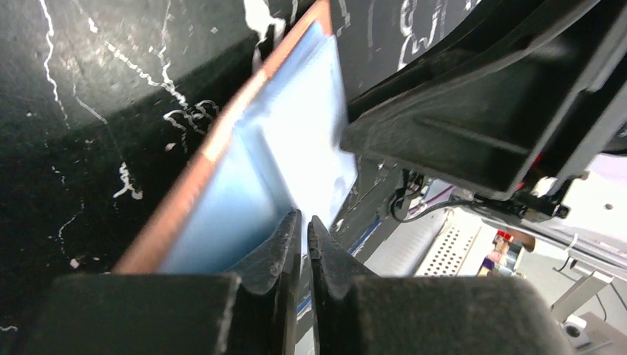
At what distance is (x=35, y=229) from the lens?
0.09 metres

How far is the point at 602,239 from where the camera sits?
1.086 ft

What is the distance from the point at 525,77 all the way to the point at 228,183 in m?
0.13

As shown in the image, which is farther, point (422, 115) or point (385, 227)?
point (385, 227)

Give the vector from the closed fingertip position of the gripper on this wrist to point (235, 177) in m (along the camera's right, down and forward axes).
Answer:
(-0.026, -0.019, -0.022)

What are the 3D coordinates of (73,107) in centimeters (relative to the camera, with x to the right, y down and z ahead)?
(-6.5, -2.0, 8.8)

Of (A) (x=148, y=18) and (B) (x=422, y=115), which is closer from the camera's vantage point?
(A) (x=148, y=18)

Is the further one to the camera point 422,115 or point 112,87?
point 422,115

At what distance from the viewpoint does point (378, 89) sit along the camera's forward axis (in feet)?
0.55

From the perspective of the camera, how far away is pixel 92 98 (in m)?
0.09

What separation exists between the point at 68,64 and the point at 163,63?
1.05 inches

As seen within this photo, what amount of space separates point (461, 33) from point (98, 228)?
17.9cm

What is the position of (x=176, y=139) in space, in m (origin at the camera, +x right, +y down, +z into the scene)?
(-0.049, -0.015, 0.118)

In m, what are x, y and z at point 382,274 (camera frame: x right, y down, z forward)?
(0.118, 0.149, 0.505)

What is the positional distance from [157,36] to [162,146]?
0.04 m

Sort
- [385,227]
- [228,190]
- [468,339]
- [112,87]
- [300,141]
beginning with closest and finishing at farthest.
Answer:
1. [468,339]
2. [112,87]
3. [228,190]
4. [300,141]
5. [385,227]

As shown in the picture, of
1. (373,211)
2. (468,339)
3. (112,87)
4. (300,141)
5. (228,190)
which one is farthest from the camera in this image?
(373,211)

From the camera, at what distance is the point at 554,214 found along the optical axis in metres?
0.34

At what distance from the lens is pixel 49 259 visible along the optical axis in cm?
9.9

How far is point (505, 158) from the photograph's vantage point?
145 millimetres

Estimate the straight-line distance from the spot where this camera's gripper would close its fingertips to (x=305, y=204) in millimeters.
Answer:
11

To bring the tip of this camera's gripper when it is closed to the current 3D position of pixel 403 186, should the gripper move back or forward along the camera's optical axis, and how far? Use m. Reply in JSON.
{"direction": "forward", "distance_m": 0.233}

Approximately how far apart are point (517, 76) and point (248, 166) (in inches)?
4.54

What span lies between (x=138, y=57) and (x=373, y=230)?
1.008 ft

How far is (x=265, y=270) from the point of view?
82mm

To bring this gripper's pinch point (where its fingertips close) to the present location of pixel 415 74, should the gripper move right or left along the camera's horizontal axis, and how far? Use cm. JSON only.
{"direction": "right", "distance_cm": 5.7}

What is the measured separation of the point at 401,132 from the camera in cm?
14.3
